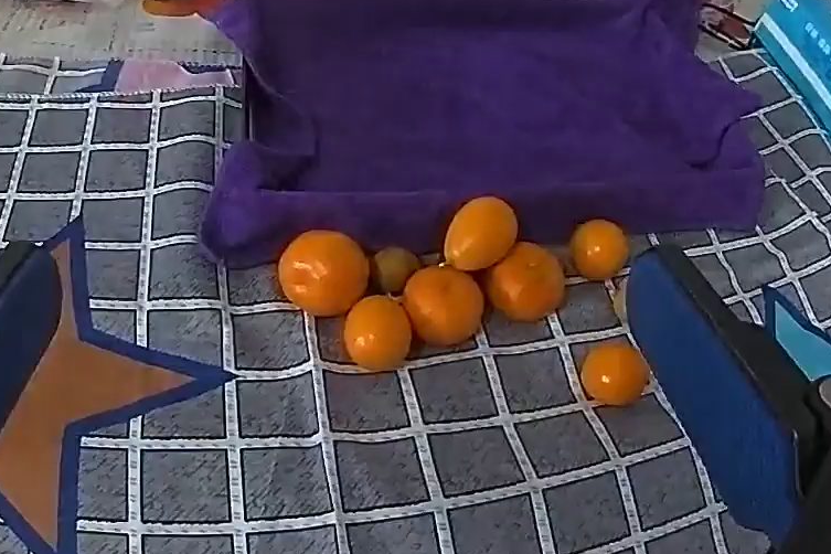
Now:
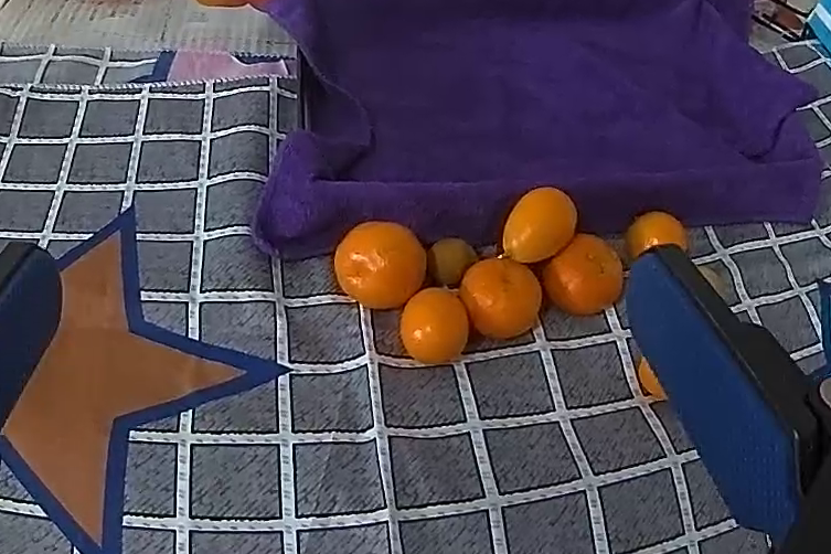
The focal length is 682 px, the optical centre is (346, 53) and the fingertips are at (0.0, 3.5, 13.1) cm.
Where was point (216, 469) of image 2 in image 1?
[166, 474]
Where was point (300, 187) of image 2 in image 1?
[245, 196]
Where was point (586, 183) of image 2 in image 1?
[527, 192]
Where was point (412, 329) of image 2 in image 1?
[355, 336]
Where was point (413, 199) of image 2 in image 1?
[356, 208]
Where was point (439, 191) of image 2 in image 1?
[383, 200]
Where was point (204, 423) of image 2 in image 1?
[153, 428]
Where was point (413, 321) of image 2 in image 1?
[356, 328]
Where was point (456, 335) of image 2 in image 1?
[399, 342]
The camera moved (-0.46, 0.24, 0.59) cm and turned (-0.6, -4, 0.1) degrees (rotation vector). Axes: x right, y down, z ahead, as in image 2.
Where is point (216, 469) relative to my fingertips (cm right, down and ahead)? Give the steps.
Match in image 1: (166, 474)
Lens distortion: too large to triangulate
Depth ≈ 23.6 cm
Right of the camera ≈ -5.3 cm
Down from the camera ≈ 16.9 cm
Offset = (right, down, depth) − fingertips = (-5.3, 16.9, 23.6) − (0.0, 3.5, 13.1) = (-5.3, 13.4, 10.5) cm
Is that point where the fingertips would close? no
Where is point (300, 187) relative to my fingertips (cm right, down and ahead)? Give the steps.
Match in image 1: (245, 196)
Lens distortion: small
With the camera's turn undone = (245, 196) rotated by (0.6, 4, -0.1) degrees = (294, 188)
Parallax in x = 294 − 300 = -6 px, too small to triangulate
Depth ≈ 33.0 cm
Right of the camera = (x − centre x) × depth / focal length = (300 − 346) × 33.0 / 682 = -2.2 cm
Down from the camera = (y − centre y) × depth / focal length = (187 − 53) × 33.0 / 682 = 6.5 cm
Offset = (right, down, depth) − fingertips = (-2.2, 6.5, 33.0) − (0.0, 3.5, 13.1) = (-2.2, 3.0, 19.9) cm
Is that point where the fingertips would close? no
